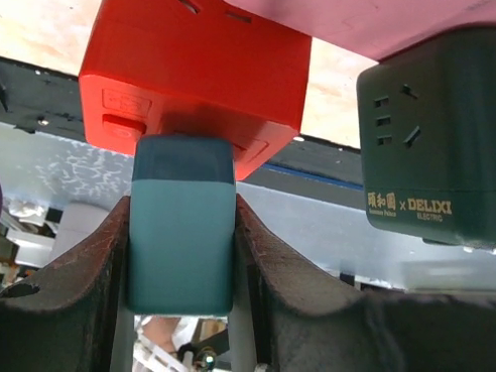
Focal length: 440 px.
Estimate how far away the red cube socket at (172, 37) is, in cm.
11.7
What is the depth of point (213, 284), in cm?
10.6
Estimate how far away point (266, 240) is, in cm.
9.7
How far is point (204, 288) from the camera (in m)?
0.106
